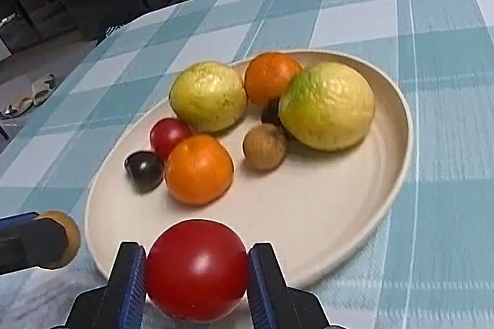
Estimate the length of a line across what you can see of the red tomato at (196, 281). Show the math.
Real size ~ 3.0 cm
Edges: (196, 219), (196, 321)
Size in the image = 321 - 219 = 102 px
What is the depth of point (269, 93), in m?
0.27
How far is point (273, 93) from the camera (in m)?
0.27
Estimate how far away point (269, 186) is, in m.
0.24
